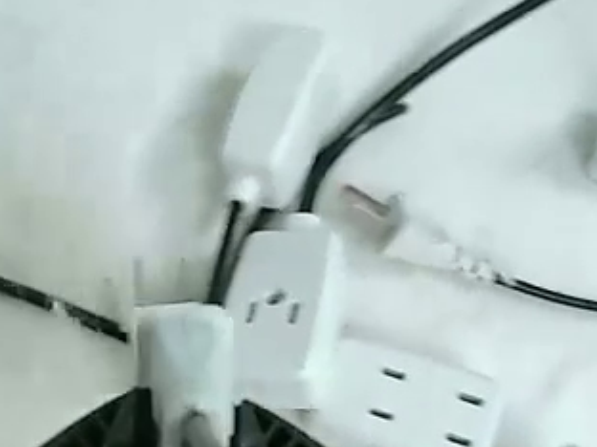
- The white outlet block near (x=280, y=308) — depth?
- Approximately 23.6cm.
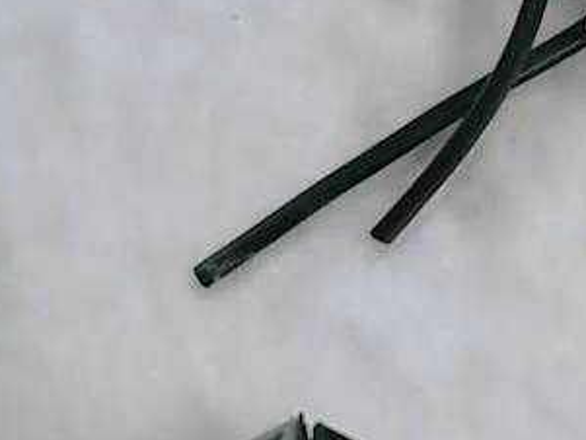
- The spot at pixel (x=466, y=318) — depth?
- Approximately 13.3cm.
